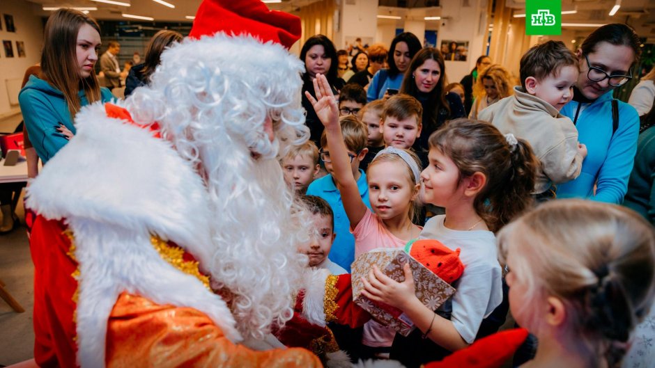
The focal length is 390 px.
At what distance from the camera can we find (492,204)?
4.58 ft

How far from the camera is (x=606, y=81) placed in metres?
1.81

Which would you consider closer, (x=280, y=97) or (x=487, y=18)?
(x=280, y=97)

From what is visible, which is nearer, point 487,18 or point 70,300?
point 70,300

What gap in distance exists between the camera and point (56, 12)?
231cm

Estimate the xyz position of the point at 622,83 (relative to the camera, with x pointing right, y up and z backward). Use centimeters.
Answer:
(142, 48, -188)

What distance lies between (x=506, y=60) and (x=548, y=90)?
1486 centimetres

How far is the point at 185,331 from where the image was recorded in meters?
0.78

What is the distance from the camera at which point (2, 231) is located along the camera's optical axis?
12.6ft

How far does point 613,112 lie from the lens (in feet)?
6.20

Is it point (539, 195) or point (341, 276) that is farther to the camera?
point (539, 195)

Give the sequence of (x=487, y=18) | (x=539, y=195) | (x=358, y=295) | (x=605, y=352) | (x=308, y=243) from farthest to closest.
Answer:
(x=487, y=18), (x=539, y=195), (x=308, y=243), (x=358, y=295), (x=605, y=352)

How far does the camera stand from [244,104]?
98 centimetres

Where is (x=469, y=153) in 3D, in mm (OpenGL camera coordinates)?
(479, 104, -1317)

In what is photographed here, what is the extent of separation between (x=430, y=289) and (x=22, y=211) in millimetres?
5021

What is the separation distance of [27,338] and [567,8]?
1375cm

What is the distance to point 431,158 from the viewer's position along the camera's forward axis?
1409mm

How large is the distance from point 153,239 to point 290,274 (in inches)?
18.5

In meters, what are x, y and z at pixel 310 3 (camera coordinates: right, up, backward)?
(-0.64, 6.72, -14.53)

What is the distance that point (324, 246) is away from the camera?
1.75 m

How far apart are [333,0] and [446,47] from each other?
143 inches

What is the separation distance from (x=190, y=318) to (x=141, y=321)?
10 centimetres

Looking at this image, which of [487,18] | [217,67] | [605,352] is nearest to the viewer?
[605,352]
